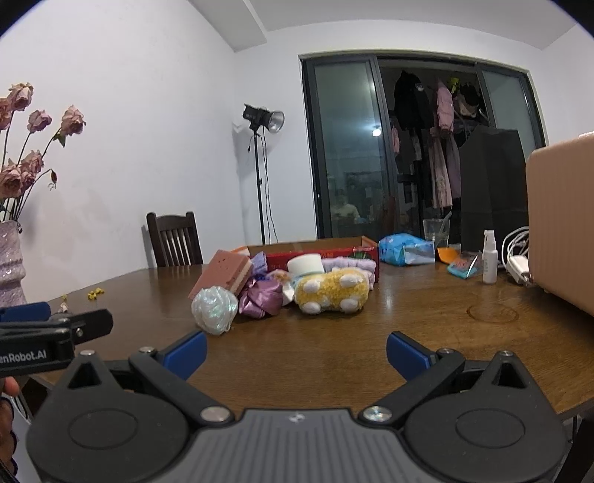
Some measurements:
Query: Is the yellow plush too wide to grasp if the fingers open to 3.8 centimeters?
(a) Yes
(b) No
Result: (a)
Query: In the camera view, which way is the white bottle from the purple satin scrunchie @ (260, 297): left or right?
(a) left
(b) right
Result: (b)
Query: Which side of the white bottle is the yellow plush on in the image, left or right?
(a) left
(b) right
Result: (a)
